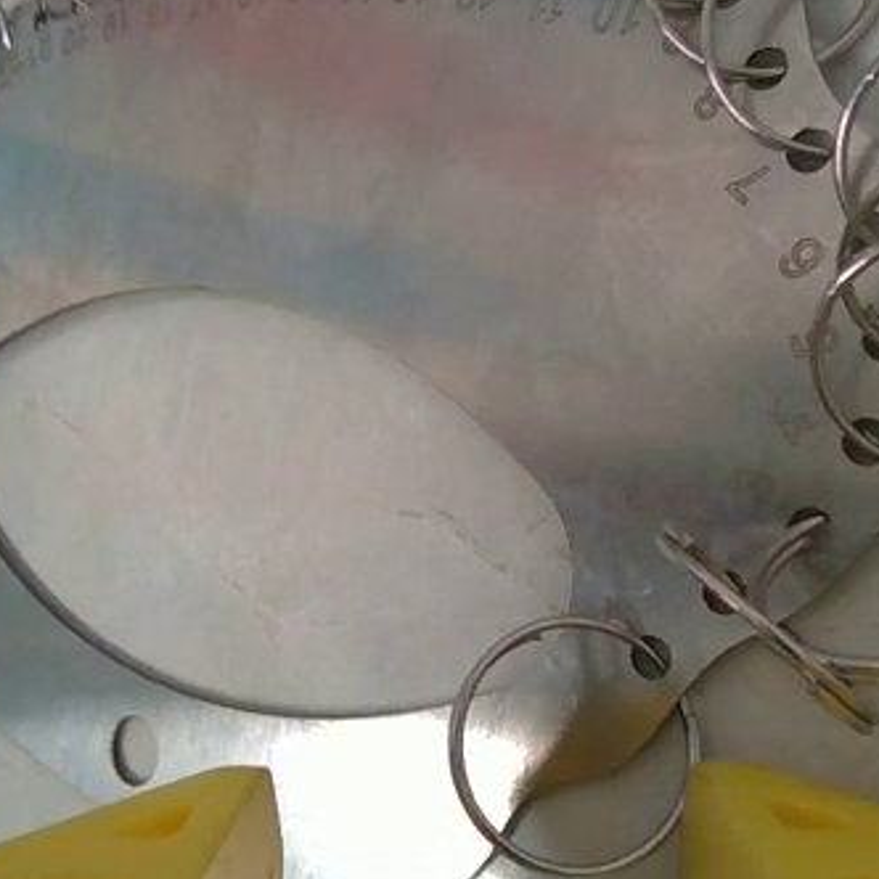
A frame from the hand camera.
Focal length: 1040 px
distance, fingertips to the numbered metal plate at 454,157 (cm): 7.3
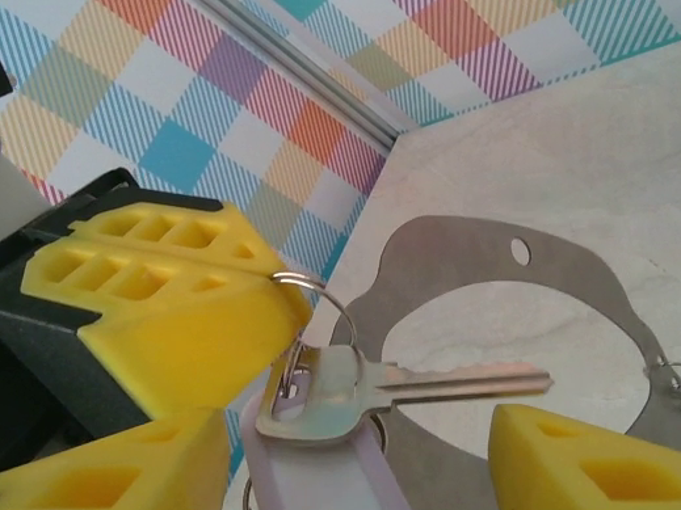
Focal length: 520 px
distance, fingertips to the small silver key (cm): 1.1
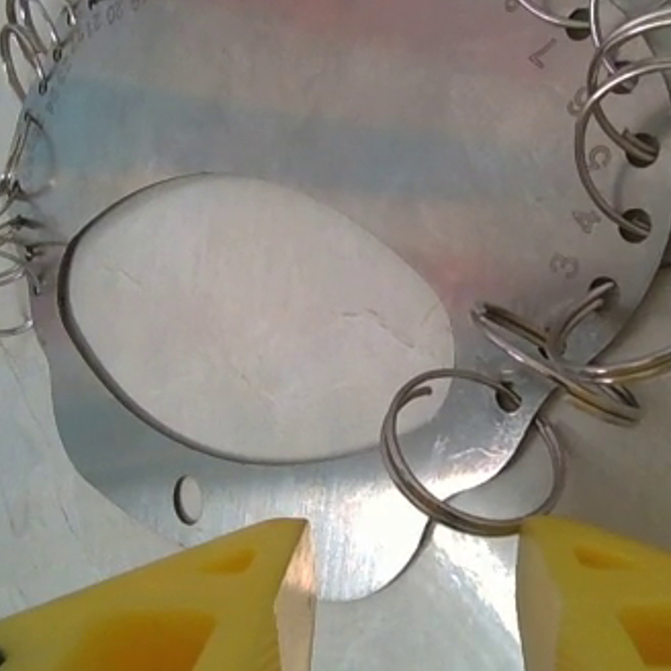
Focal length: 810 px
distance, fingertips to the numbered metal plate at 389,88 (cm): 7.2
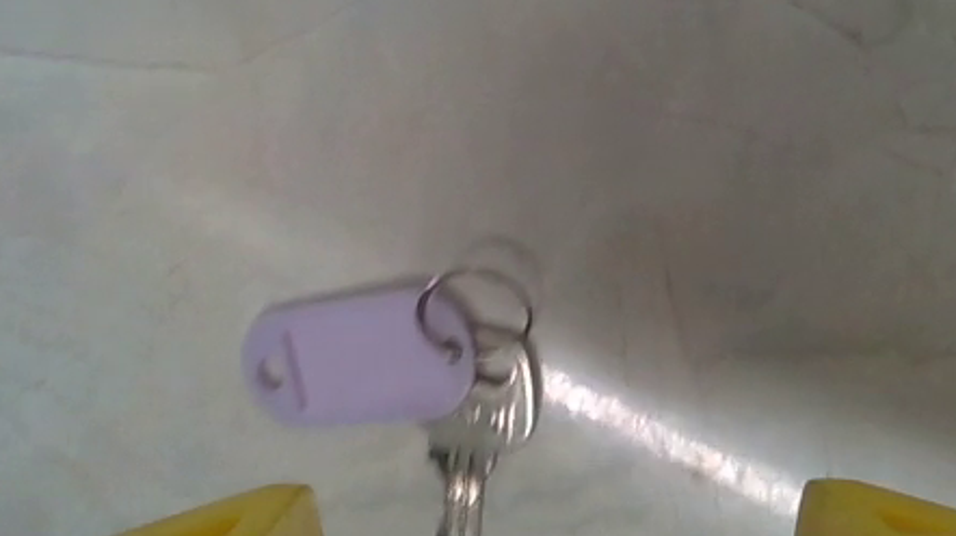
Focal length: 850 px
distance, fingertips to the pale lilac key at 342,359 (cm): 6.7
